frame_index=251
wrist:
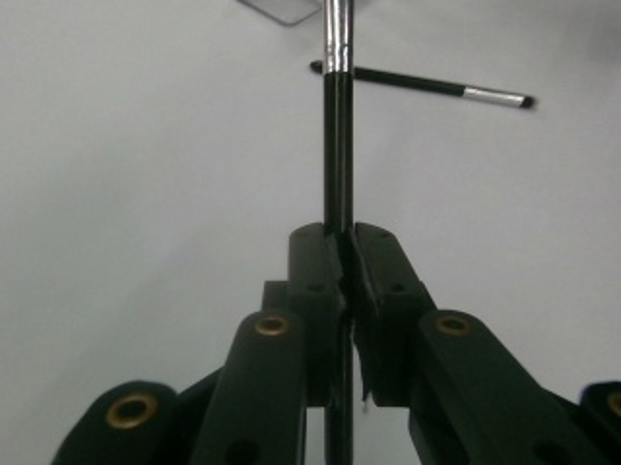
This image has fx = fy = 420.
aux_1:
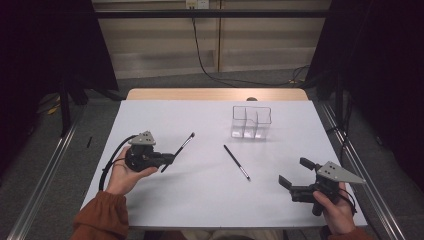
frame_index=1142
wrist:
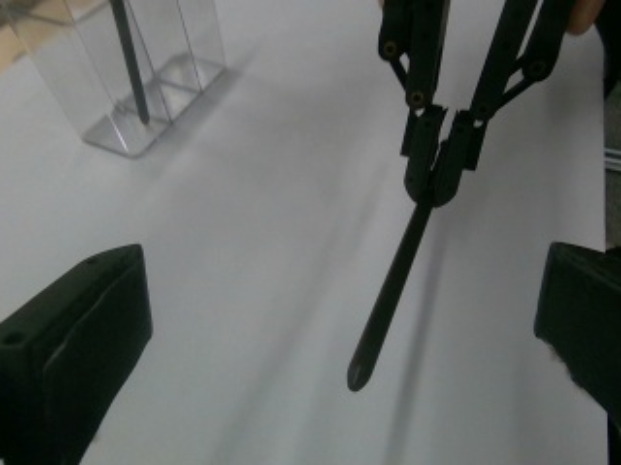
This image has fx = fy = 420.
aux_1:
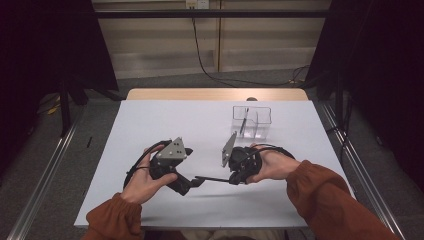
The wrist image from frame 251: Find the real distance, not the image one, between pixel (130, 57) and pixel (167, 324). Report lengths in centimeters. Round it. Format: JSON {"result_cm": 17}
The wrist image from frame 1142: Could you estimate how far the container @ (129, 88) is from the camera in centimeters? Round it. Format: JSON {"result_cm": 27}
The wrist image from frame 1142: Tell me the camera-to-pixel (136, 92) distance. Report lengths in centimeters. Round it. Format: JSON {"result_cm": 28}
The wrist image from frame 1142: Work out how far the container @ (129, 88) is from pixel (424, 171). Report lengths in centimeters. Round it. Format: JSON {"result_cm": 20}
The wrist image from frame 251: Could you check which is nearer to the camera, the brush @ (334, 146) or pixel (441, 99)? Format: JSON {"result": "brush @ (334, 146)"}
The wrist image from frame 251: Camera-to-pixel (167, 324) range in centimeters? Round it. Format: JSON {"result_cm": 16}
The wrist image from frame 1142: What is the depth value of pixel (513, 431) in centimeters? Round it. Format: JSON {"result_cm": 19}
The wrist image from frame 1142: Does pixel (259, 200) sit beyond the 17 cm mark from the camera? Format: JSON {"result": true}
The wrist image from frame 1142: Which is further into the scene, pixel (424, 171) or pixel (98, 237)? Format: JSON {"result": "pixel (98, 237)"}
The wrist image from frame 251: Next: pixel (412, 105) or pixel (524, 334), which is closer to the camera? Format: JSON {"result": "pixel (524, 334)"}
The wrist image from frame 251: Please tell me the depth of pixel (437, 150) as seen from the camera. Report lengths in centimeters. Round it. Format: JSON {"result_cm": 25}
